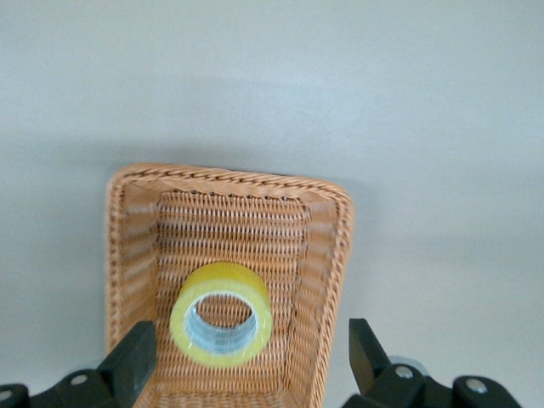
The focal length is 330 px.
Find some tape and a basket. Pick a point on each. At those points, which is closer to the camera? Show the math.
Tape: pixel (223, 276), depth ≈ 36.3 cm
Basket: pixel (229, 177), depth ≈ 31.8 cm
Compare the depths: 31.8 < 36.3
Closer: basket
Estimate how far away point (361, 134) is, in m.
0.37
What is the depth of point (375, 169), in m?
0.38
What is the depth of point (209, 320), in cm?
40.8
